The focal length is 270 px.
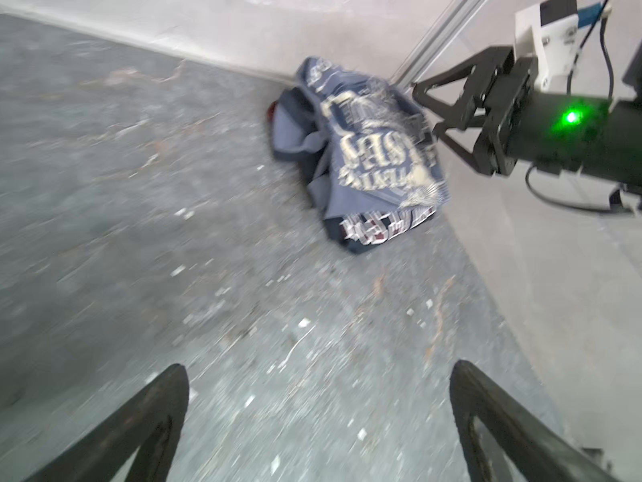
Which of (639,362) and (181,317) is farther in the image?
(639,362)

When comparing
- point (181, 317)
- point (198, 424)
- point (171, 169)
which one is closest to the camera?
point (198, 424)

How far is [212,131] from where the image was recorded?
12.57 inches

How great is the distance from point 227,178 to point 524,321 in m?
0.564

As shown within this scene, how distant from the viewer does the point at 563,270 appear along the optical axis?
0.456 meters

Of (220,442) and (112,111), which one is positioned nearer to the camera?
(220,442)

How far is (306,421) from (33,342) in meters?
0.196

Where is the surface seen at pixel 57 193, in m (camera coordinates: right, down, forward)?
(-0.206, -0.035, 0.209)

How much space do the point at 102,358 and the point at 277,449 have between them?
0.454 feet

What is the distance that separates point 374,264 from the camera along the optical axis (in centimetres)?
36.3

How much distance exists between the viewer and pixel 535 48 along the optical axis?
235 millimetres

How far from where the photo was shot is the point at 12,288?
173 millimetres

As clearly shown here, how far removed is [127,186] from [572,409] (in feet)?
2.376

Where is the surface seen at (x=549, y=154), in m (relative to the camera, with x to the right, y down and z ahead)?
(0.192, -0.069, 0.224)

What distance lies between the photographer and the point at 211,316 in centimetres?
22.8

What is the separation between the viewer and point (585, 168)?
0.213 metres

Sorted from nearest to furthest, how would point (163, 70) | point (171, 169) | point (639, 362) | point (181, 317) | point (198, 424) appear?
1. point (198, 424)
2. point (181, 317)
3. point (171, 169)
4. point (163, 70)
5. point (639, 362)

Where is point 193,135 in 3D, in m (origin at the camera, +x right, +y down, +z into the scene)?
(-0.145, -0.112, 0.302)

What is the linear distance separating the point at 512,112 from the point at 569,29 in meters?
0.083

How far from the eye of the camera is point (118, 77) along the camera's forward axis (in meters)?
0.285

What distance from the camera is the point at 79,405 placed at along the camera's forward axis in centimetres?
16.6

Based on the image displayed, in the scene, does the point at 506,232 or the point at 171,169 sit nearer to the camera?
the point at 171,169

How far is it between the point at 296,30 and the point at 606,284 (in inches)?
24.11
